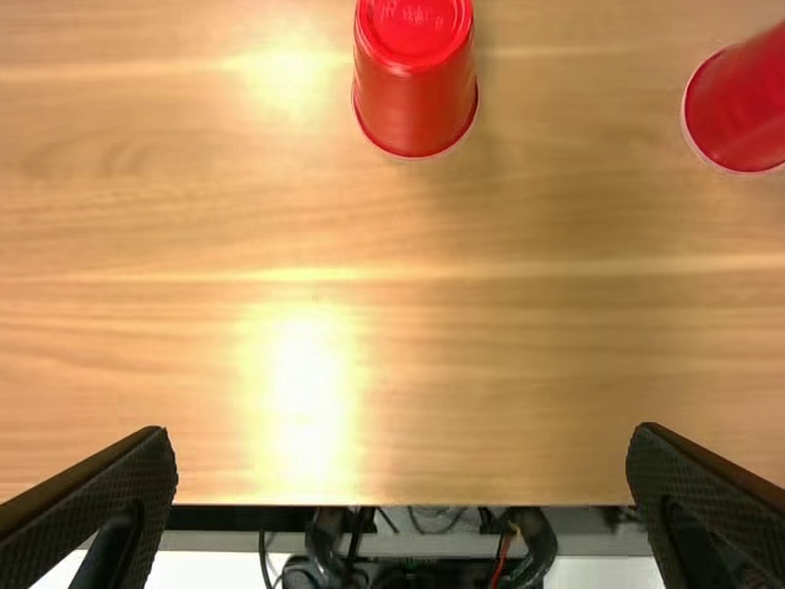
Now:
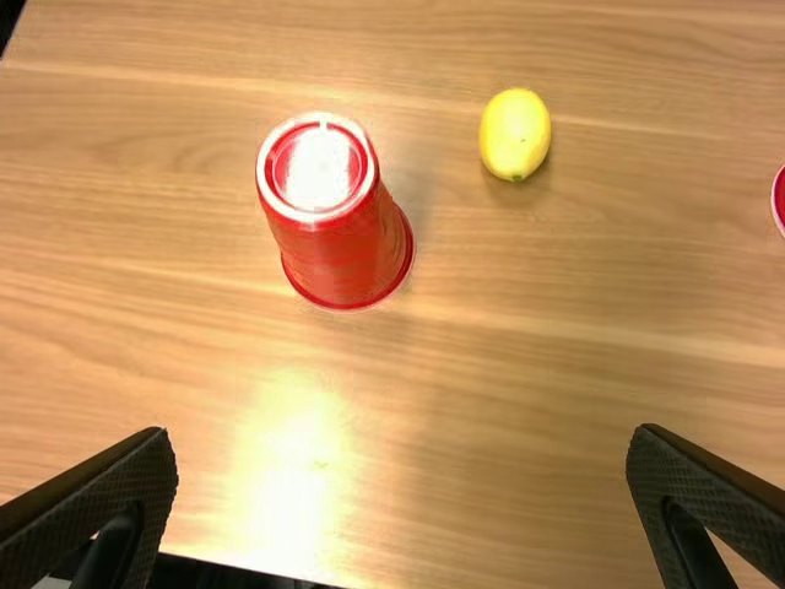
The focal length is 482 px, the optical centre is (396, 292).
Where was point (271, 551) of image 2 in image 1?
[277, 492]
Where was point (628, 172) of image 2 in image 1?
[545, 103]
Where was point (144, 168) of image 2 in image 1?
[75, 177]
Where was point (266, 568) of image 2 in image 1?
[276, 505]
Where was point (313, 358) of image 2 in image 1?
[278, 333]
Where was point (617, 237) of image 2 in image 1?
[538, 173]
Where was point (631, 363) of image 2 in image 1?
[557, 291]
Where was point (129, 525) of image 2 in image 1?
on the gripper
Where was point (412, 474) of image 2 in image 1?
[380, 414]
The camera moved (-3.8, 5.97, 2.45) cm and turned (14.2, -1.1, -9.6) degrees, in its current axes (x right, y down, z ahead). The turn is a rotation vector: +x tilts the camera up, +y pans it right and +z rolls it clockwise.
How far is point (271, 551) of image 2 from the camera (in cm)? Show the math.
Match in image 1: (277, 492)
Lens distortion: small
With the camera's turn undone = (277, 492) rotated by (-14.2, 1.1, 9.6) degrees = (223, 622)
Shift in y = 622 - 551 = 71 px
Pixels from centre = 622 - 292 = 330 px
Depth = (focal length · move down - pixels from centre · move ahead) / shift = (482 · 5.97 - 330 · 2.45) / 71 = (2877.54 - 808.5) / 71 = 2069.04 / 71 = 29.1 cm
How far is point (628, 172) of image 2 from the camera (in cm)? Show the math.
Match in image 1: (545, 103)
Lens distortion: small
With the camera's turn undone = (545, 103) rotated by (-14.2, 1.1, 9.6) degrees = (565, 256)
Shift in y = 256 - 172 = 84 px
Pixels from centre = 256 - 292 = -36 px
Depth = (focal length · move down - pixels from centre · move ahead) / shift = (482 · 5.97 - (-36) · 2.45) / 84 = (2877.54 - (-88.2)) / 84 = 2965.74 / 84 = 35.3 cm
